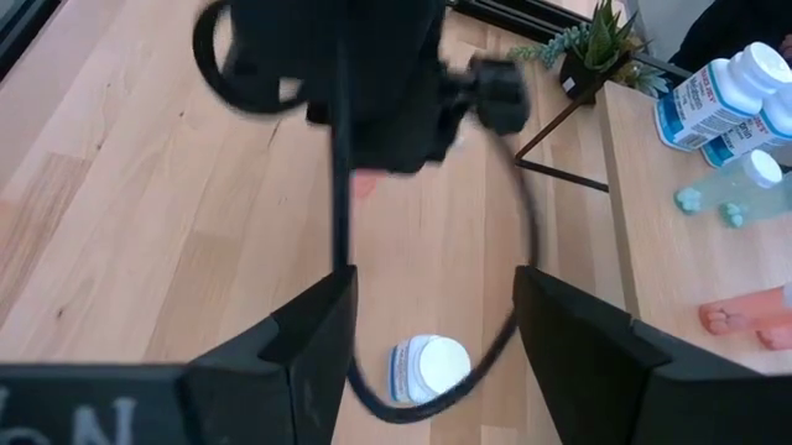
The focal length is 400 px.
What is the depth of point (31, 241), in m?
0.31
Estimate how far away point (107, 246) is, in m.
0.32
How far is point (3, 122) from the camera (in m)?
0.34
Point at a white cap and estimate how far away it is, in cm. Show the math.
Pixel: (762, 171)
Opposite edges: (746, 153), (776, 183)
Span in pixels = sqrt((776 - 746)^2 + (183 - 153)^2) = 42 px
Real span: about 2.8 cm
Depth = focal length * real span / span in pixels = 400 * 2.8 / 42 = 26.7 cm
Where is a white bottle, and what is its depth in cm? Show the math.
Pixel: (715, 99)
Opposite edges: (704, 67), (737, 124)
Span in pixels = sqrt((737 - 704)^2 + (124 - 67)^2) = 66 px
Real span: about 5.2 cm
Depth = focal length * real span / span in pixels = 400 * 5.2 / 66 = 31.5 cm
